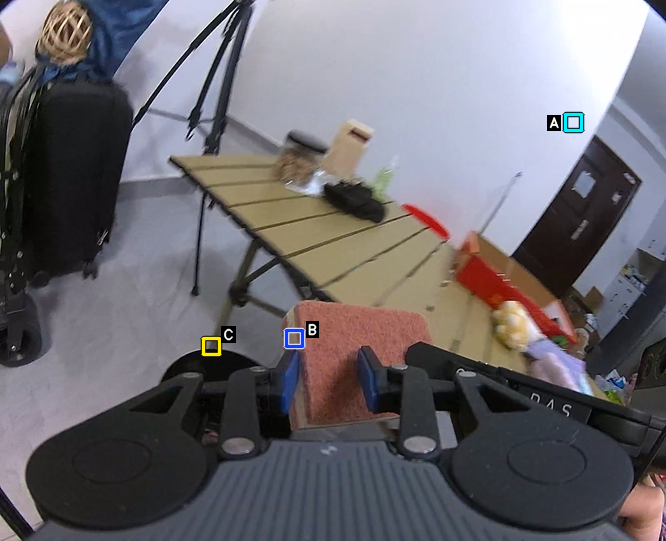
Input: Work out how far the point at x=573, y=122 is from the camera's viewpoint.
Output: 1178 millimeters
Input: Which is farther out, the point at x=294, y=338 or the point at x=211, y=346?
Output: the point at x=211, y=346
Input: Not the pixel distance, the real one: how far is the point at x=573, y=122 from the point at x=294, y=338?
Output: 1955 millimeters
